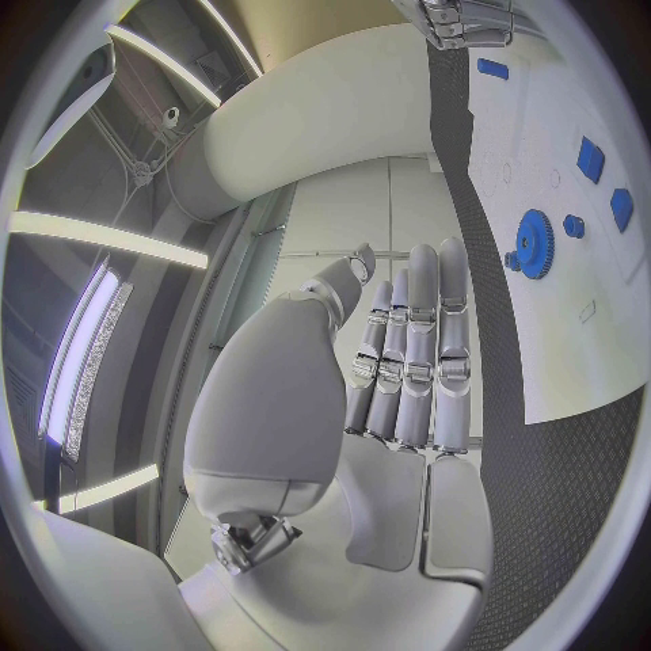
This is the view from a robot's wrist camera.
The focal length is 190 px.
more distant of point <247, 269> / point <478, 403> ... Point <247, 269>
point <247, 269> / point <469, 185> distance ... 1.70 m
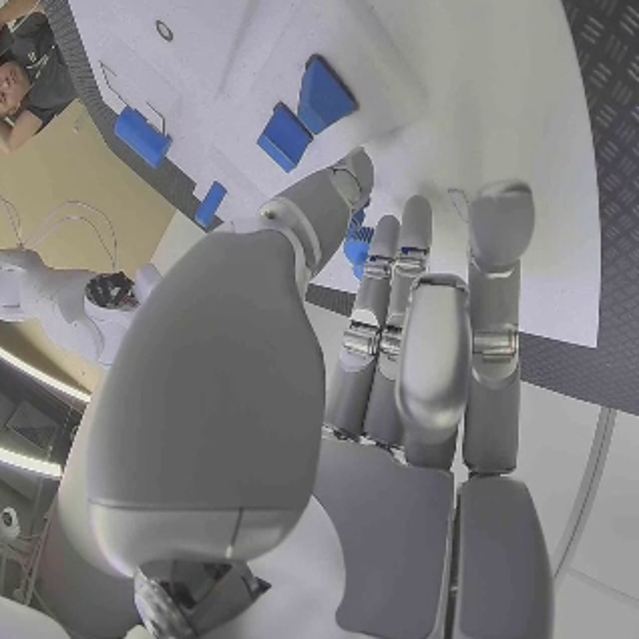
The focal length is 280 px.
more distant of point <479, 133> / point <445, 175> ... Point <445, 175>
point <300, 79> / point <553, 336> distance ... 0.21 m
